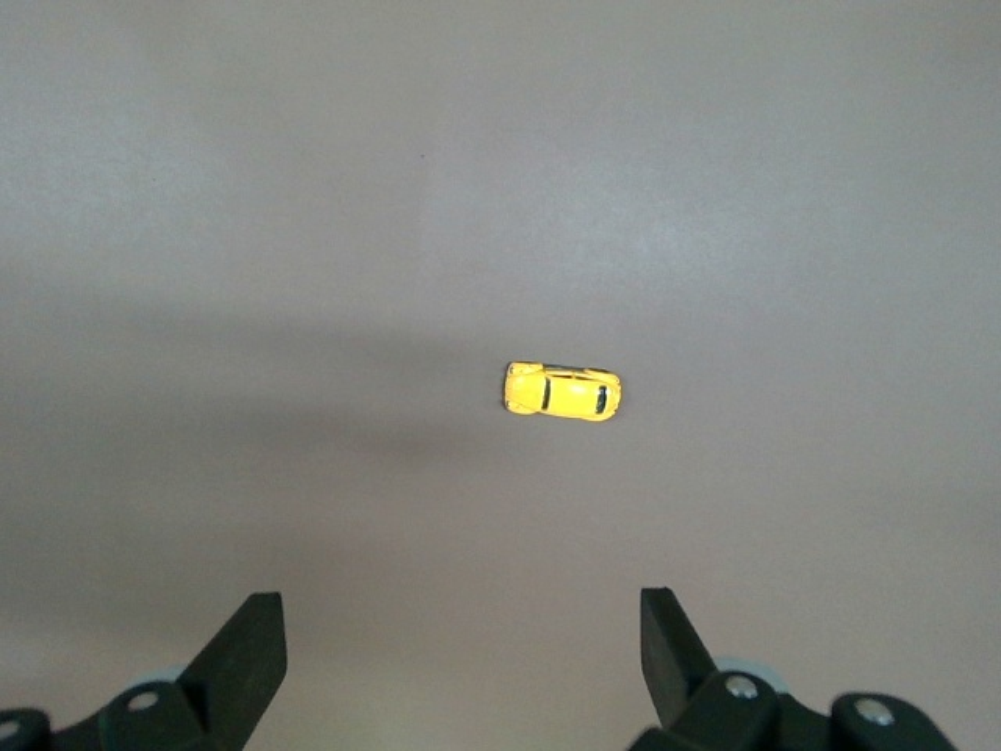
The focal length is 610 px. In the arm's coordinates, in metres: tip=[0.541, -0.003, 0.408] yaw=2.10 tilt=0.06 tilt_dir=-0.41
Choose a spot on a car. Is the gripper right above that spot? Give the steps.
Car: pixel (562, 393)
Where the gripper would land: (508, 381)
Gap right in the image ≈ 0.046 m
Gap up in the image ≈ -0.010 m
Image right, in the arm's axes = (cos(yaw), sin(yaw)) = (cos(2.10), sin(2.10)) = (-0.505, 0.863)
Image up, in the arm's axes = (-sin(yaw), cos(yaw)) = (-0.863, -0.505)
Move = gap right × image right + gap up × image up = 0.046 × (-0.505, 0.863) + (-0.010) × (-0.863, -0.505) = (-0.015, 0.045) m
New position = tip + move = (0.541, -0.003) + (-0.015, 0.045) = (0.526, 0.042) m
Distance to move = √((-0.015)² + 0.045²) = 0.047 m
Lined up (within 0.02 m)? 0.047 ≥ 0.02, so no
